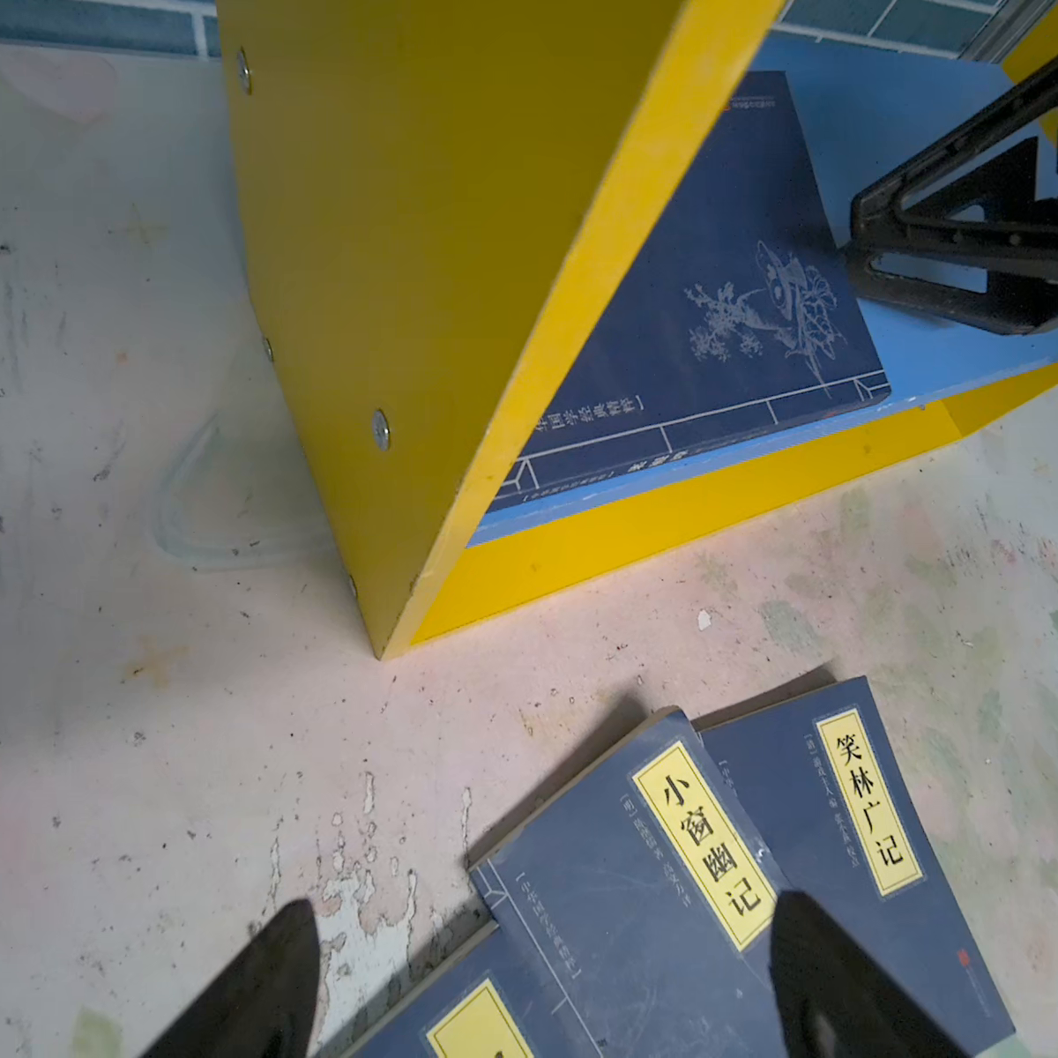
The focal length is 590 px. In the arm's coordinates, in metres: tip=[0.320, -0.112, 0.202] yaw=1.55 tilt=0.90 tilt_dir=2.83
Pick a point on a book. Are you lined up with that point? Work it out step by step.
Book: at (804, 758)
Spot straight below the gripper: (385, 868)
Gap right in the picture ≈ 0.228 m
Gap up in the picture ≈ 0.049 m
Picture right, in the arm's axes = (cos(yaw), sin(yaw)) = (cos(1.55), sin(1.55)) = (0.021, 1.000)
Picture up, in the arm's axes = (-sin(yaw), cos(yaw)) = (-1.000, 0.021)
Move = gap right × picture right + gap up × picture up = 0.228 × (0.021, 1.000) + 0.049 × (-1.000, 0.021) = (-0.044, 0.229) m
Target = tip + move = (0.320, -0.112) + (-0.044, 0.229) = (0.276, 0.117) m
Length of the move = √((-0.044)² + 0.229²) = 0.233 m
Lined up (within 0.02 m)? 0.233 ≥ 0.02, so no
